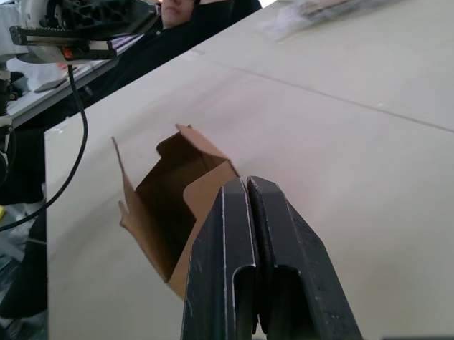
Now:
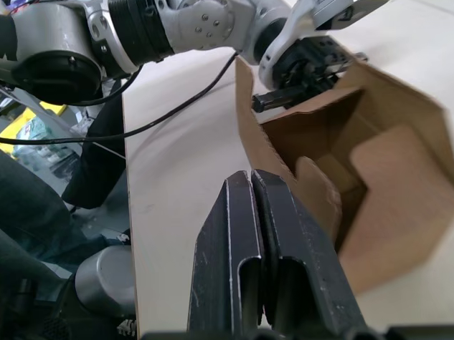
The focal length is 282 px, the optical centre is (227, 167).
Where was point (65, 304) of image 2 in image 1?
out of view
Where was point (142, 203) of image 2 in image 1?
[60, 284]
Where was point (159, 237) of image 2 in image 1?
[75, 311]
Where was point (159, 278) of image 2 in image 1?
out of view
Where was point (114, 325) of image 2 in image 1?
out of view
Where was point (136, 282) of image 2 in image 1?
out of view
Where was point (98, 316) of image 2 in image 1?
out of view
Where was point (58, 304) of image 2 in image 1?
out of view
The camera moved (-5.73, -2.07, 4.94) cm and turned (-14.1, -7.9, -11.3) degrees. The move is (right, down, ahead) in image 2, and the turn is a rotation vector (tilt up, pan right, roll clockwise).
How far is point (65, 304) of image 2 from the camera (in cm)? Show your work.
Same point in image 1: out of view, so can't triangulate
Estimated depth ≈ 32.0 cm
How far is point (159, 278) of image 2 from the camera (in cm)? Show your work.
Same point in image 1: out of view, so can't triangulate
Estimated depth ≈ 21.0 cm
